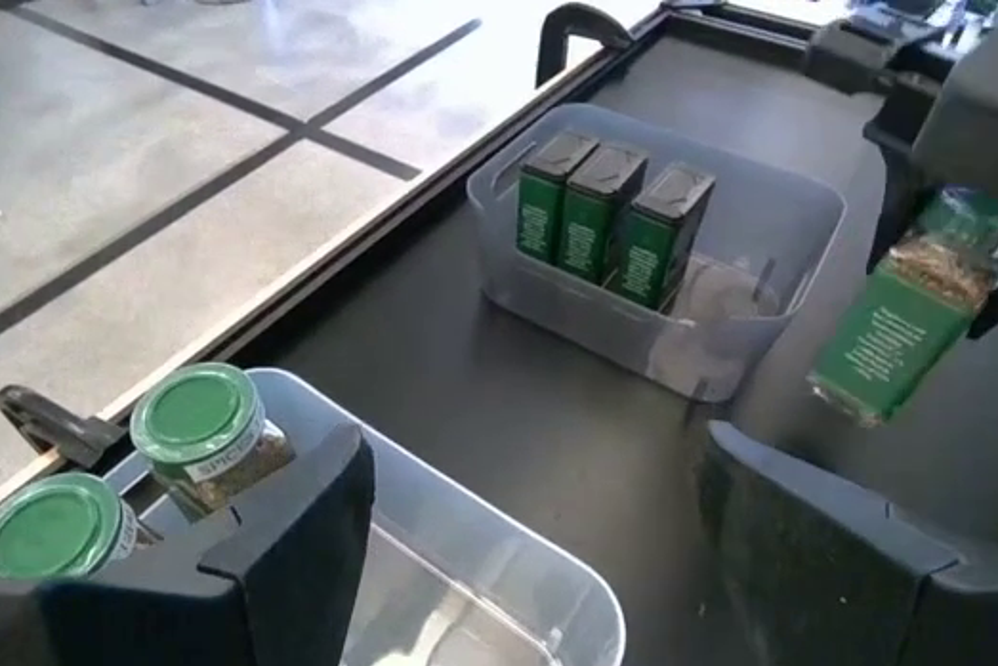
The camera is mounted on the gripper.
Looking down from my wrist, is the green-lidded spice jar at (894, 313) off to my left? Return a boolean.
False
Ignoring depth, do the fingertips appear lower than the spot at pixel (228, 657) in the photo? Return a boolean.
False
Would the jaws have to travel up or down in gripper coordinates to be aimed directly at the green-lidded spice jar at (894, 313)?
Down
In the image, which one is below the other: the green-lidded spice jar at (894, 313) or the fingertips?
The fingertips
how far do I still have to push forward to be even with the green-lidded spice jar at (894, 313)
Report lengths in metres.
Approximately 0.160 metres
